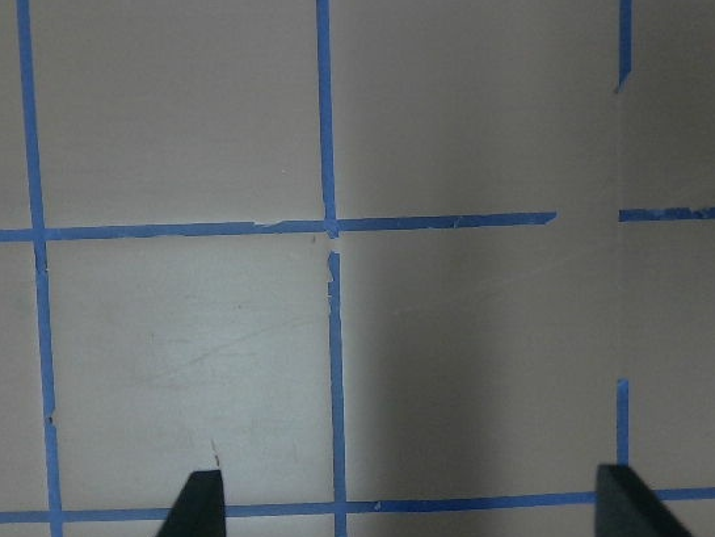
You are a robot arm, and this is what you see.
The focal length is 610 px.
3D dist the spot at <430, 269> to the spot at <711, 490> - 30.8 cm
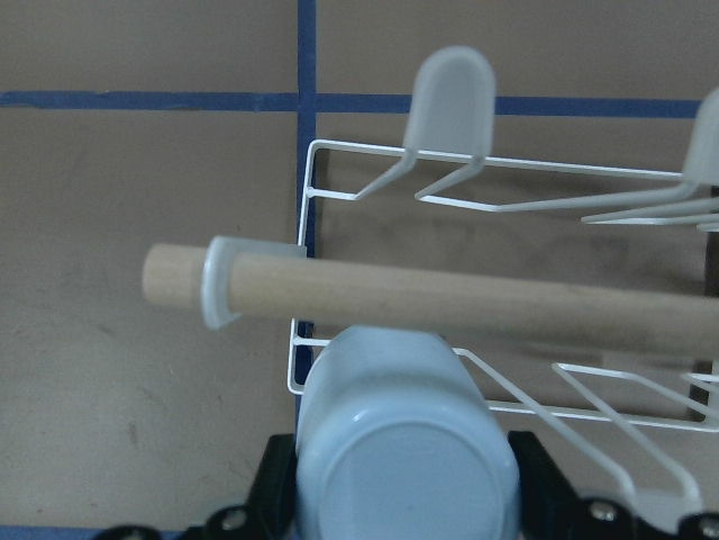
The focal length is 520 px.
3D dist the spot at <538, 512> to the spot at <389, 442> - 4.1 cm
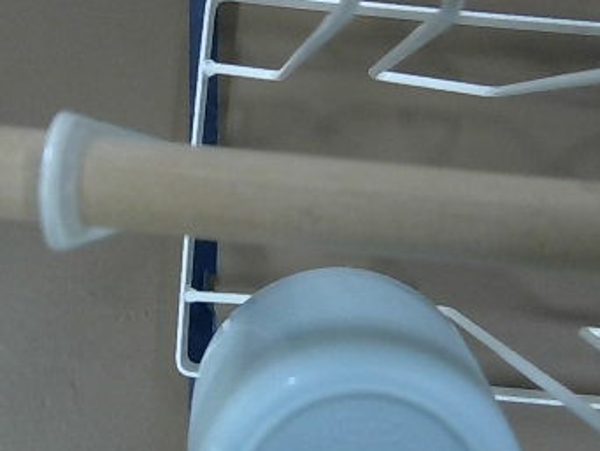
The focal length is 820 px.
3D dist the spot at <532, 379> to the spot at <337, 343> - 17.0 cm
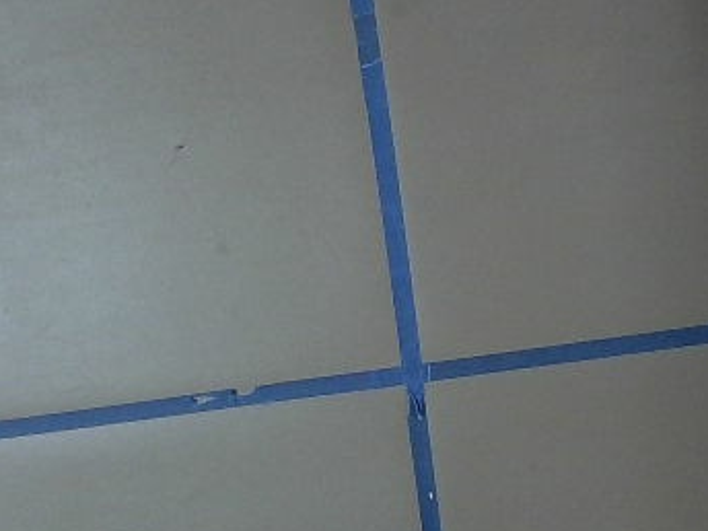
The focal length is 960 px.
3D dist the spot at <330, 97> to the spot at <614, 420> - 21.8 cm
